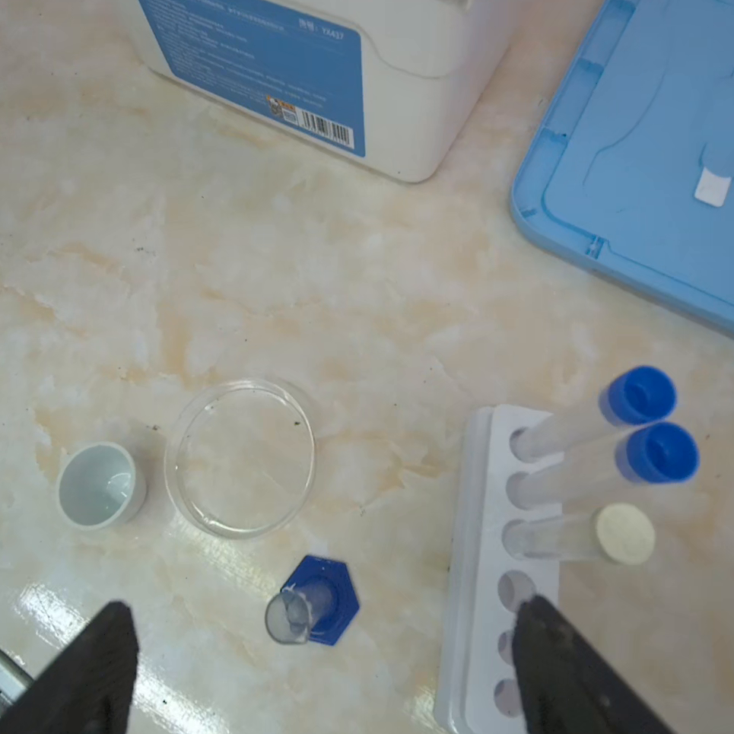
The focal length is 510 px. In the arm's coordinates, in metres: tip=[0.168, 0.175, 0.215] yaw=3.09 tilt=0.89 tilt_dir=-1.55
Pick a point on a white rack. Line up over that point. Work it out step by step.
White rack: at (475, 551)
Going straight down, the gripper lands at: (348, 598)
Gap right in the image ≈ 0.064 m
Gap up in the image ≈ 0.019 m
Image right, in the arm's axes = (cos(yaw), sin(yaw)) = (cos(3.09), sin(3.09)) = (-0.999, 0.052)
Image up, in the arm's axes = (-sin(yaw), cos(yaw)) = (-0.052, -0.999)
Move = gap right × image right + gap up × image up = 0.064 × (-0.999, 0.052) + 0.019 × (-0.052, -0.999) = (-0.065, -0.016) m
Goal = tip + move = (0.168, 0.175) + (-0.065, -0.016) = (0.103, 0.159) m
Distance to move = √((-0.065)² + (-0.016)²) = 0.067 m
Lined up before moving (within 0.02 m)? 0.067 ≥ 0.02, so no
